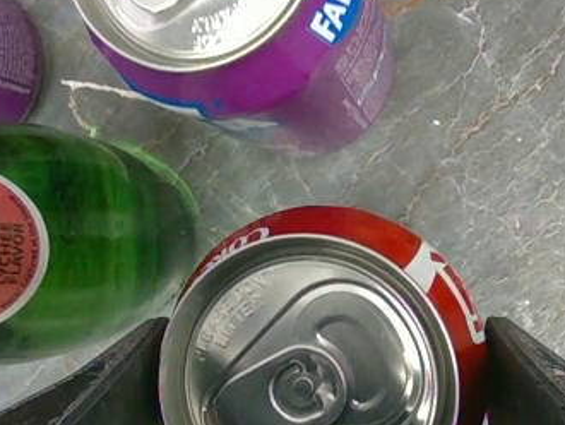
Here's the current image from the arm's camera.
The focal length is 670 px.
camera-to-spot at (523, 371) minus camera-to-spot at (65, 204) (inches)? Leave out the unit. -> -2.2
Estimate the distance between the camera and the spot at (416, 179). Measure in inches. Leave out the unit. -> 9.2
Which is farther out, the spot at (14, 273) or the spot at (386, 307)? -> spot at (14, 273)
